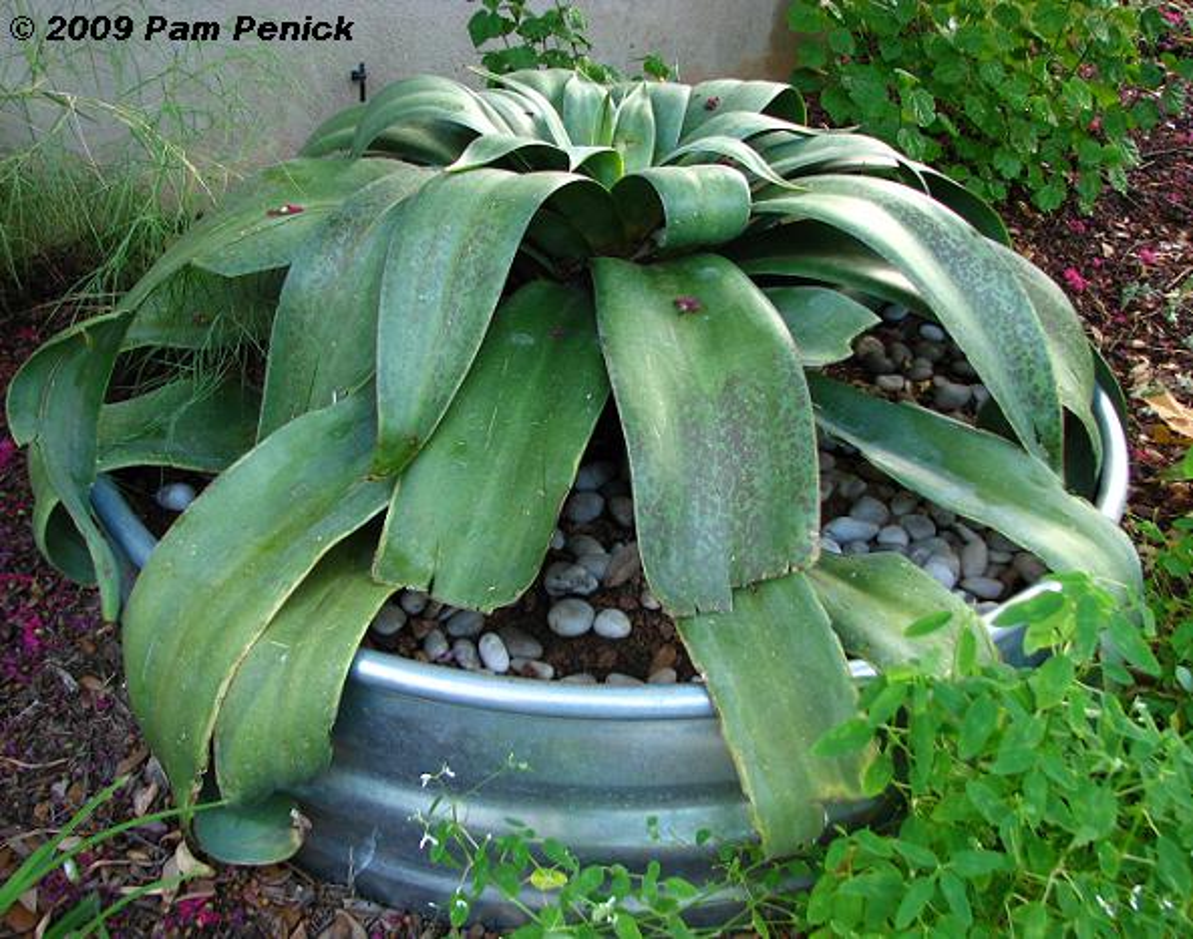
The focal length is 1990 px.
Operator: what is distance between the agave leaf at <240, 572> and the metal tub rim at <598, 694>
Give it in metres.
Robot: 0.35
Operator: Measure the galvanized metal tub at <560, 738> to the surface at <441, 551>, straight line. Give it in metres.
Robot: 0.19
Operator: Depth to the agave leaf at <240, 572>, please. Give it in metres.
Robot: 1.79
